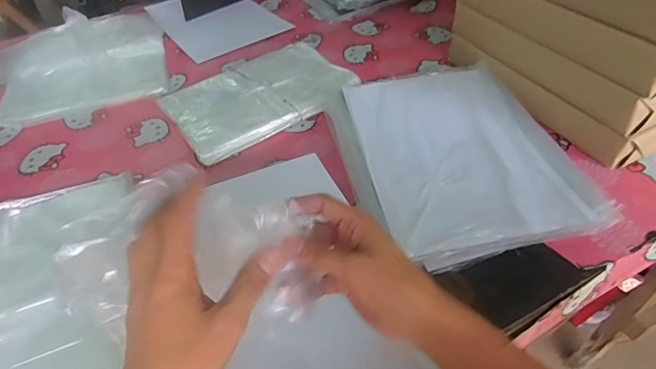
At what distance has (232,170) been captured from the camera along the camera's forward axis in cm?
72.1

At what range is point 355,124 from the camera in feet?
2.417

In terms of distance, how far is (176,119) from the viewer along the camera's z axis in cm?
82.7

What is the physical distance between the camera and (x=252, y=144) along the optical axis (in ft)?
2.509

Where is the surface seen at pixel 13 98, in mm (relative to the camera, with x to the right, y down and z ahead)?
(-660, -181, 955)

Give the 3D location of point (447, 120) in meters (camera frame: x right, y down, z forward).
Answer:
(0.191, -0.103, 0.731)

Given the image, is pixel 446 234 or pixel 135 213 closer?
pixel 135 213

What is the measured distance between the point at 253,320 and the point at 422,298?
0.158m

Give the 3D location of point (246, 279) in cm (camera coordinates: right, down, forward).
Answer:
(-5.4, 6.3, 30.0)

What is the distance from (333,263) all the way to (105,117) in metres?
0.721

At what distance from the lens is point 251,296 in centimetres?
30.0

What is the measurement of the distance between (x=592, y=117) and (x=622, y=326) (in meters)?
0.831

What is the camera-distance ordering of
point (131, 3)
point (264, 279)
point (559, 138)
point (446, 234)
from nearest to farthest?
1. point (264, 279)
2. point (446, 234)
3. point (559, 138)
4. point (131, 3)

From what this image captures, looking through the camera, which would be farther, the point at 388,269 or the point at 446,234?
the point at 446,234

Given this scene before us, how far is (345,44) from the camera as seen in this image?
1024 mm

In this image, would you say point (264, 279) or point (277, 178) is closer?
point (264, 279)

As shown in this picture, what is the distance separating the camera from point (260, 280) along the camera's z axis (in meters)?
0.305

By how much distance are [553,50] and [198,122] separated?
0.585 metres

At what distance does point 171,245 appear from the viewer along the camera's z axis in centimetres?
30.2

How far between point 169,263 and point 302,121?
0.543m

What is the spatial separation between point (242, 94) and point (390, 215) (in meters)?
0.414

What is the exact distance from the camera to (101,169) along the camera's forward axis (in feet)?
2.527

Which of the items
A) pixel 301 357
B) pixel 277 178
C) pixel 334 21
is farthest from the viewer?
pixel 334 21
